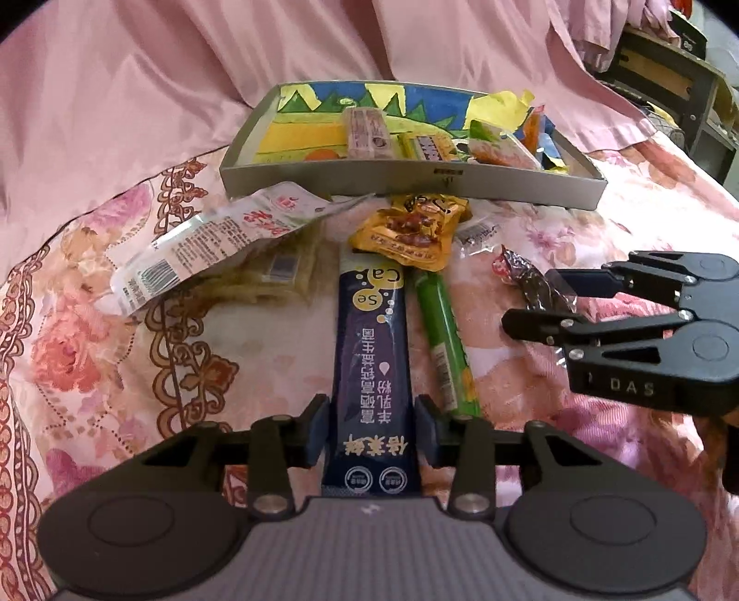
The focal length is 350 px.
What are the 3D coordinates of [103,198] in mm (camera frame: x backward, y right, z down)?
(-251, -273, -125)

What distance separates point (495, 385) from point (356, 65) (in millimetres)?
474

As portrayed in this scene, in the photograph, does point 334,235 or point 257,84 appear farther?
point 257,84

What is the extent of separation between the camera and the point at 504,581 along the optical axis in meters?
0.039

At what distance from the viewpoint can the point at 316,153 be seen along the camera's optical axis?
0.260m

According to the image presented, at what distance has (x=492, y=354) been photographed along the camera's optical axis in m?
0.182

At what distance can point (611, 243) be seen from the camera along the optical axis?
0.797 feet

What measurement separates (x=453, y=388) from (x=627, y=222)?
0.303 meters

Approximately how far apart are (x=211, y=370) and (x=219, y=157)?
0.828 ft

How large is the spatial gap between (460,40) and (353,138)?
32.4 centimetres

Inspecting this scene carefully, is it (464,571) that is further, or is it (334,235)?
(334,235)

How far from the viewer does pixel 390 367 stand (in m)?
0.165

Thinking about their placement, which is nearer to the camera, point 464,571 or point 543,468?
point 464,571

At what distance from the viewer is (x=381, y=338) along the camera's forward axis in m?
0.174

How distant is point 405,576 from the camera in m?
0.042

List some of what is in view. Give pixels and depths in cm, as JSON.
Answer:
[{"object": "pink floral bedspread", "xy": [116, 370], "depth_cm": 15.7}, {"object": "white packet", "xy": [207, 240], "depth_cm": 18.2}, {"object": "dark blue stick pack", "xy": [371, 352], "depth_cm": 17.0}, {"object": "green stick", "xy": [446, 337], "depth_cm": 17.4}, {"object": "grey tray", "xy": [415, 178], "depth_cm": 25.0}, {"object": "yellow packet", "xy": [411, 231], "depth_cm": 22.1}]

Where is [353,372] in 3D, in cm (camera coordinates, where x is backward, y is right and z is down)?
(-16.4, -0.9, 2.4)

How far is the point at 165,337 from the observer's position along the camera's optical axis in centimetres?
17.4
